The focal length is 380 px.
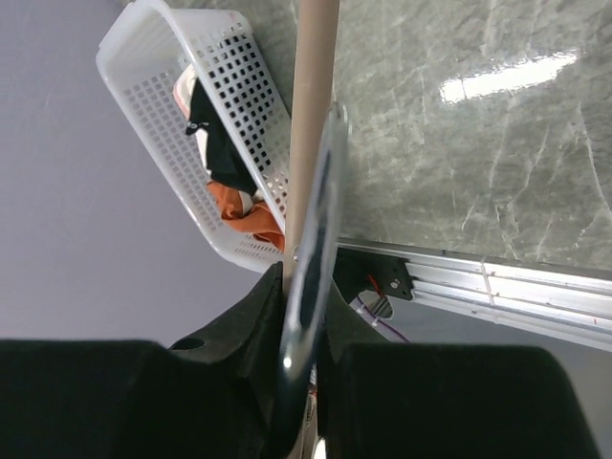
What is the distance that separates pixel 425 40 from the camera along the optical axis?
0.299 m

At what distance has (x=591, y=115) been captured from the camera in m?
0.253

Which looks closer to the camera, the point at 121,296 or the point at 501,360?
the point at 501,360

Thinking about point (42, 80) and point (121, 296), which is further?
point (121, 296)

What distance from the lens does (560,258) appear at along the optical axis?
33.3 cm

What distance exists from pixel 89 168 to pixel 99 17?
23.9cm

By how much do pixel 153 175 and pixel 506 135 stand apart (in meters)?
0.565

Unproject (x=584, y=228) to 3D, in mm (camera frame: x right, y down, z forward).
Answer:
(221, 0, 303)

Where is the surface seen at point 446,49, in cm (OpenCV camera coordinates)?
(10.4, -14.0, 29.2)

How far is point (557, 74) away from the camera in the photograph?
0.825 feet

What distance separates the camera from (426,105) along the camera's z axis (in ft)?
1.089

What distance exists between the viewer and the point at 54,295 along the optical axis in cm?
58.1

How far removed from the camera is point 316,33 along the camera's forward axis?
94 millimetres

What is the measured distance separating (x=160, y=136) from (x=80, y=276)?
264 millimetres

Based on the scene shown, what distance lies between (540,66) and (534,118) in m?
0.038

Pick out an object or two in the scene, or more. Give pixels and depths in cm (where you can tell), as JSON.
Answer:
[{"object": "orange cloth", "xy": [243, 219], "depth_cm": 46.2}, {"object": "white basket", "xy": [167, 105], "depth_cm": 56.3}, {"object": "tan wooden hanger bar", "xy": [314, 115]}, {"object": "black cloth", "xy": [215, 143], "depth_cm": 45.4}]

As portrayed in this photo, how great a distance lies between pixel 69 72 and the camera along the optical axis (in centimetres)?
56.9

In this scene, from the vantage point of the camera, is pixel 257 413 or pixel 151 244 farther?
pixel 151 244
